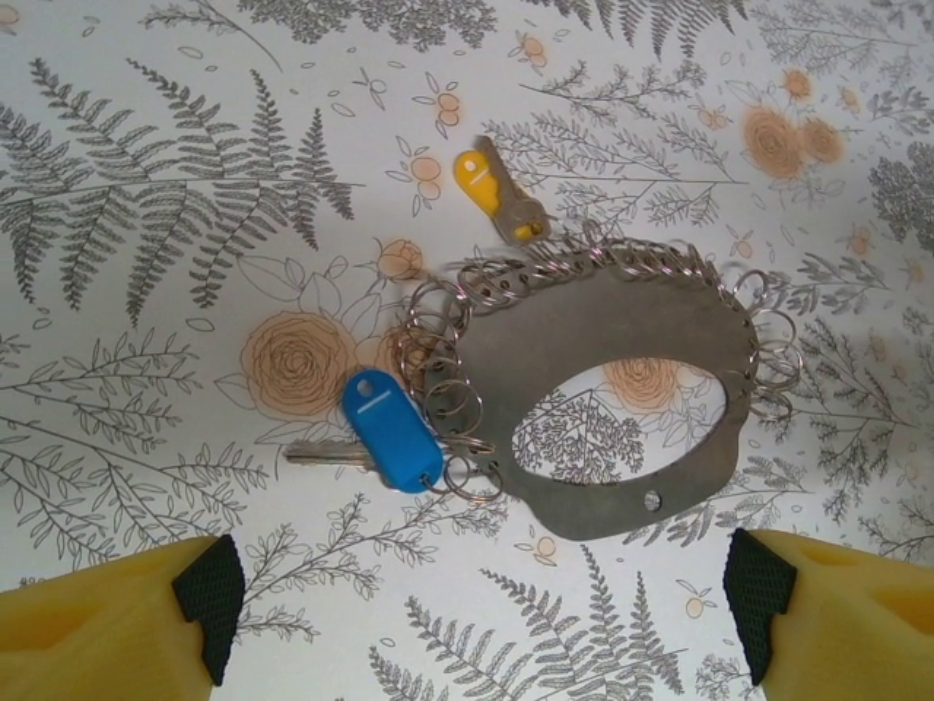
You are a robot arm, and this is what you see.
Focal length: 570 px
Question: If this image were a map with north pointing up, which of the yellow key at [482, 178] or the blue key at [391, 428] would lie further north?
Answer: The yellow key.

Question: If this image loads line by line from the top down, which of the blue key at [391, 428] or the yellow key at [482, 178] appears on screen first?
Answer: The yellow key.

